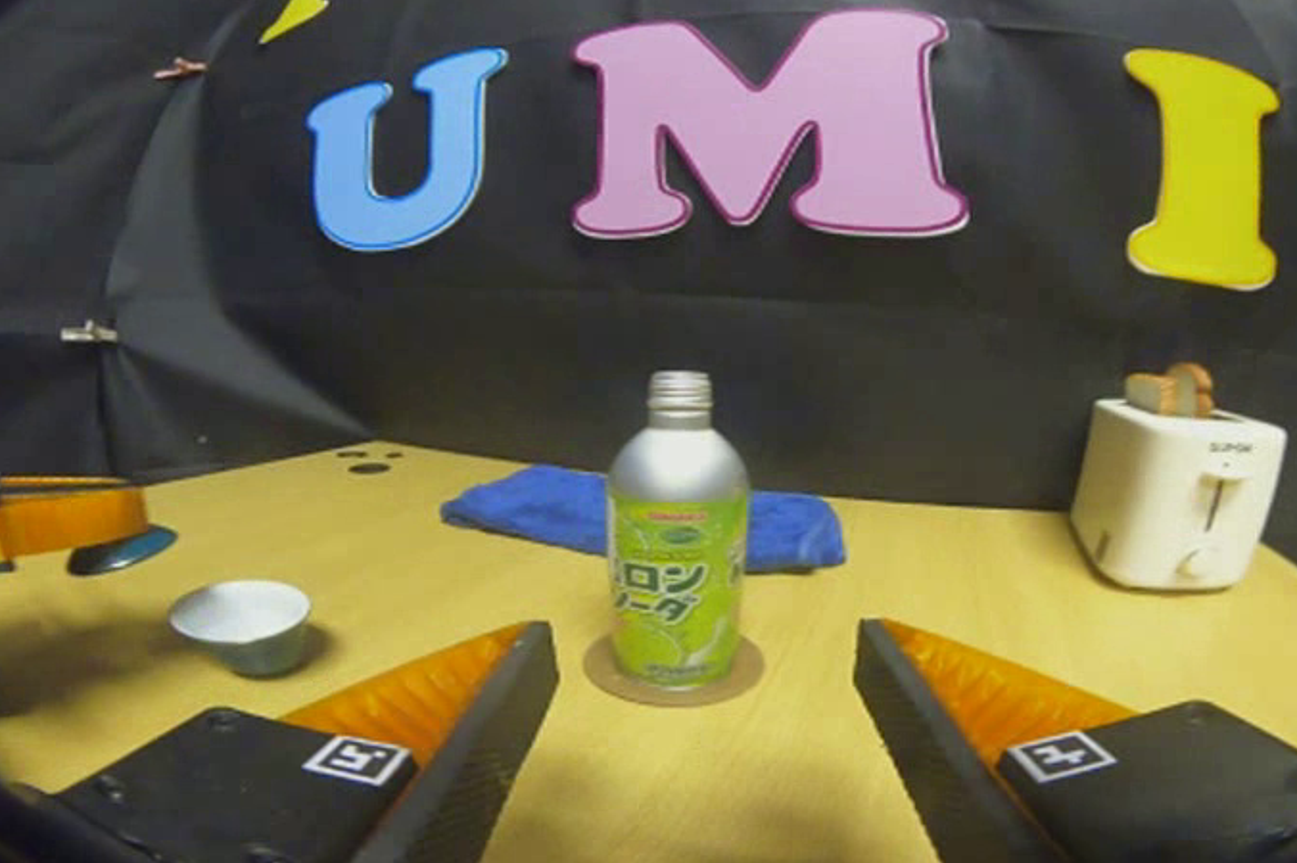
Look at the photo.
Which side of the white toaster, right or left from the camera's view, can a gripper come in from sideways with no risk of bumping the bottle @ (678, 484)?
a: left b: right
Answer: b
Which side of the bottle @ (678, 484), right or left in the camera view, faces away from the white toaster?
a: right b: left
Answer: b
